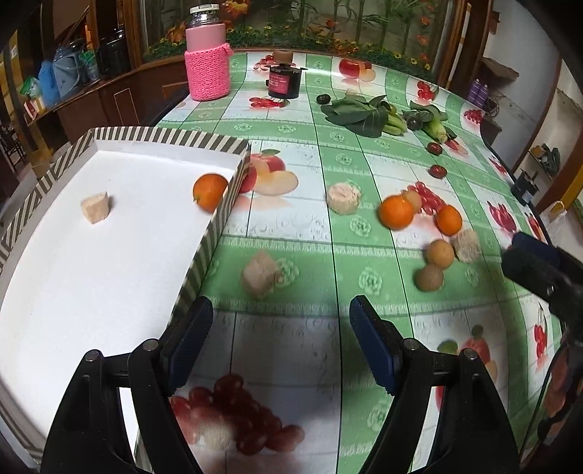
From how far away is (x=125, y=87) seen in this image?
79.2 cm

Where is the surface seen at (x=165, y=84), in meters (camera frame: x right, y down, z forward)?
(-0.631, -0.847, 0.891)

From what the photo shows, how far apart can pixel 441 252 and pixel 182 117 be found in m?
0.38

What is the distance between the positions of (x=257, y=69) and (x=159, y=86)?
2.988 feet

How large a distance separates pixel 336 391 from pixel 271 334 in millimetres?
56

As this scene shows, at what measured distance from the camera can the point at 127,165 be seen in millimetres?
198

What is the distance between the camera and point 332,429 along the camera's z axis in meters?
0.10

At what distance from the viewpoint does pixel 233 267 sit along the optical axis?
0.16m

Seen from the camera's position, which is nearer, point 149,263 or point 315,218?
point 149,263

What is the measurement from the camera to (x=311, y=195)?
20.2 cm

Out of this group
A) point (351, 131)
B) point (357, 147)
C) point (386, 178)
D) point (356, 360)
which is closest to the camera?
point (356, 360)

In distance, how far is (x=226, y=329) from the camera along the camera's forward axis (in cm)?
13.1

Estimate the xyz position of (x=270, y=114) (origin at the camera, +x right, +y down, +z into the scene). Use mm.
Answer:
(-16, -185, 297)

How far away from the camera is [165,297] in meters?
0.13

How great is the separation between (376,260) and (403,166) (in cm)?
16.1

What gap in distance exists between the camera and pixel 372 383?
113 mm

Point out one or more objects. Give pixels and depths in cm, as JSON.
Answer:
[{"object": "striped tray", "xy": [204, 261], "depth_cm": 13.7}, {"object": "pale cube", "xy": [96, 208], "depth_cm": 14.6}, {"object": "table", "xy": [320, 328], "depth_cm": 13.5}]

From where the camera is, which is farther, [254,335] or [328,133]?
[328,133]
